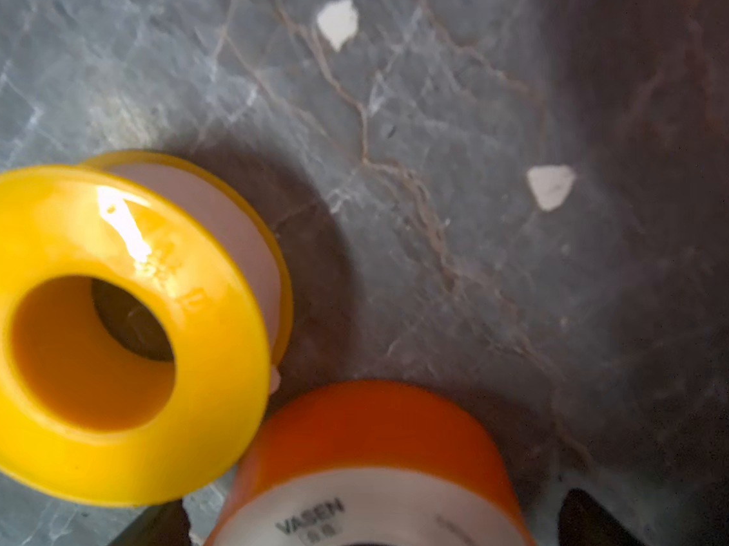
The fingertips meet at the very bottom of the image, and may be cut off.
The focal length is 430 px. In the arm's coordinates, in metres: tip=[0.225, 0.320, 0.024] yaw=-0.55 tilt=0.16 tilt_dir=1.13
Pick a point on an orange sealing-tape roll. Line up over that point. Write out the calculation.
Orange sealing-tape roll: at (419, 542)
Where the gripper would land: (369, 475)
Gap right in the picture ≈ 0.010 m
Gap up in the picture ≈ 0.006 m, after correcting for the viewing angle (in raw pixels, the point is below the landing spot)
Picture right, in the arm's axes = (cos(yaw), sin(yaw)) = (cos(-0.55), sin(-0.55)) = (0.853, -0.523)
Picture up, in the arm's axes = (-sin(yaw), cos(yaw)) = (0.523, 0.853)
Move = gap right × picture right + gap up × picture up = 0.010 × (0.853, -0.523) + 0.006 × (0.523, 0.853) = (0.012, 0.000) m
Target = tip + move = (0.225, 0.320) + (0.012, 0.000) = (0.237, 0.320) m
Distance to move = √(0.012² + 0.000²) = 0.012 m
Lined up already (within 0.02 m)? 0.012 < 0.02, so yes
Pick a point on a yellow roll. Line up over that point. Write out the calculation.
Yellow roll: at (110, 427)
Where the gripper would land: (369, 475)
Gap right in the picture ≈ -0.045 m
Gap up in the picture ≈ 0.030 m
Picture right, in the arm's axes = (cos(yaw), sin(yaw)) = (cos(-0.55), sin(-0.55)) = (0.853, -0.523)
Picture up, in the arm's axes = (-sin(yaw), cos(yaw)) = (0.523, 0.853)
Move = gap right × picture right + gap up × picture up = -0.045 × (0.853, -0.523) + 0.030 × (0.523, 0.853) = (-0.023, 0.049) m
Target = tip + move = (0.225, 0.320) + (-0.023, 0.049) = (0.202, 0.369) m
Distance to move = √((-0.023)² + 0.049²) = 0.054 m
Lined up already (within 0.02 m)? 0.054 ≥ 0.02, so no
